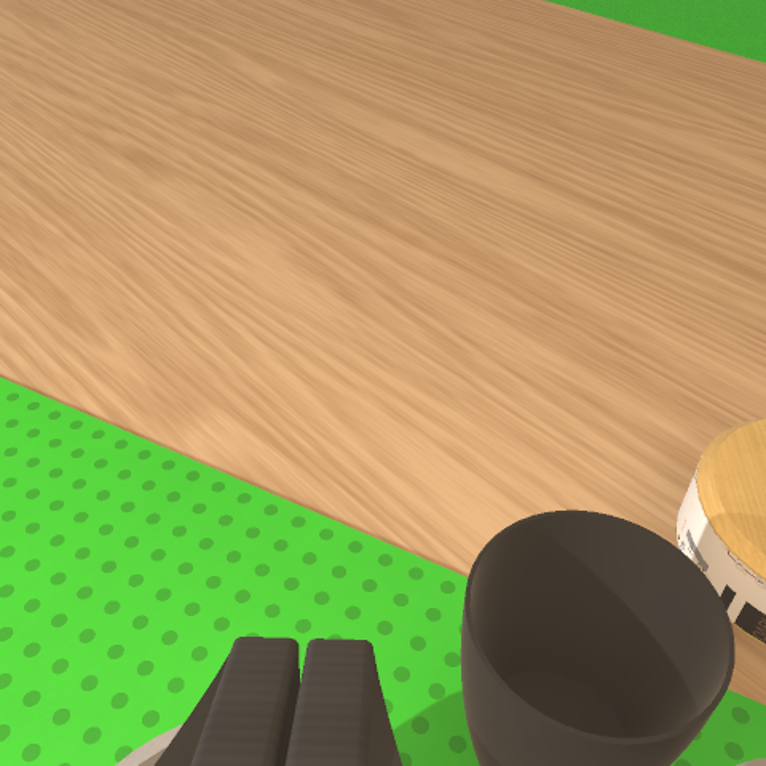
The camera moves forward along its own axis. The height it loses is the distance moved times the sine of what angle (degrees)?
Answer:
About 41°.
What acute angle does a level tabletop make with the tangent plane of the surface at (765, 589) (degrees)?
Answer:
About 89°.
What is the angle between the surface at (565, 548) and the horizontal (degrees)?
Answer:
About 87°.
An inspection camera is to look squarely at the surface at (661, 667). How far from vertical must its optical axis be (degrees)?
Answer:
About 82°.
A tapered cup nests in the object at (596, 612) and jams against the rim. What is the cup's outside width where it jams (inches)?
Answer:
About 2 inches.
